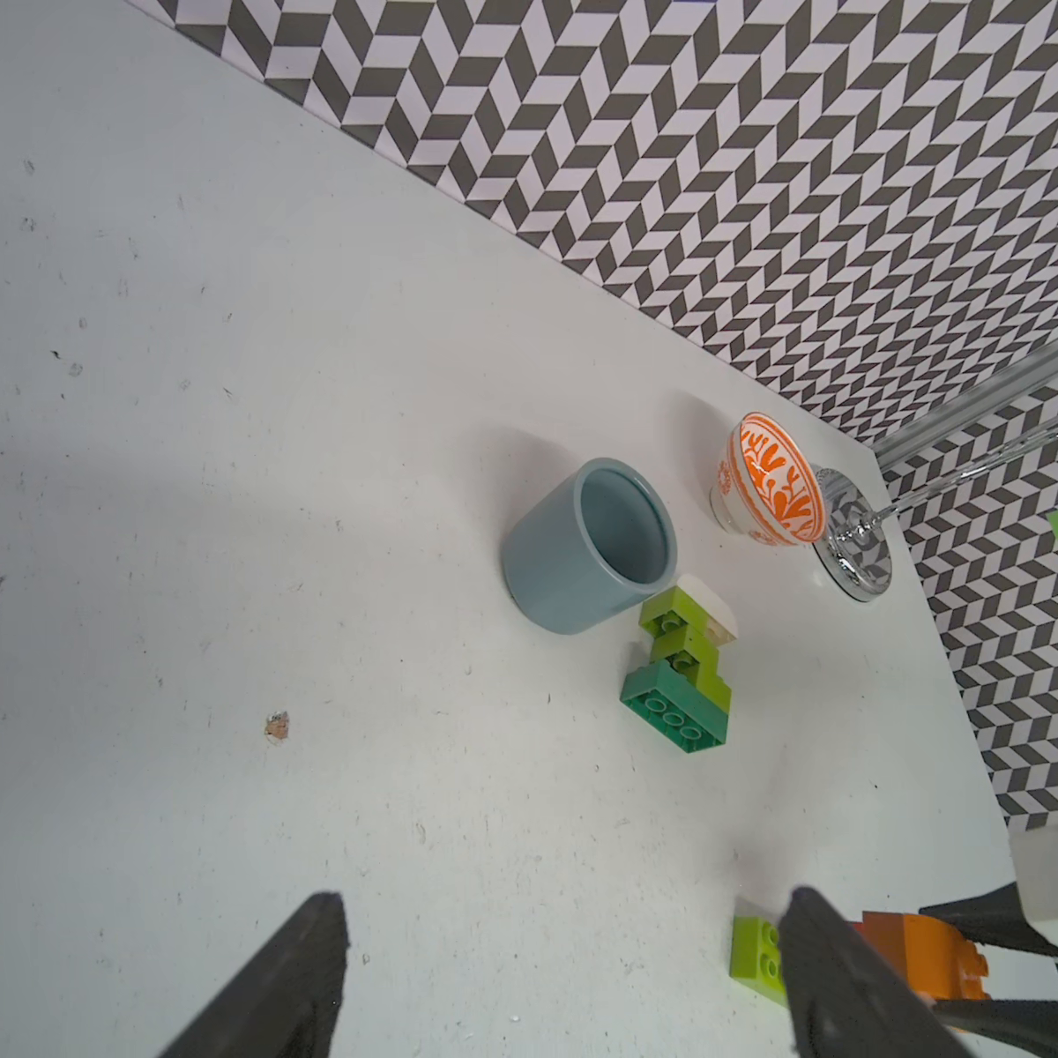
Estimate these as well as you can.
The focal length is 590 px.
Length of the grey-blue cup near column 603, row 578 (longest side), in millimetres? 103 mm
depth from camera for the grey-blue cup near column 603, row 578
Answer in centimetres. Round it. 30 cm
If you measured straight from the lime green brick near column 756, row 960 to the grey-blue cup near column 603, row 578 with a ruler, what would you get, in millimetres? 229 mm
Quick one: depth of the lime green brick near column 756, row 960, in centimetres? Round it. 34 cm
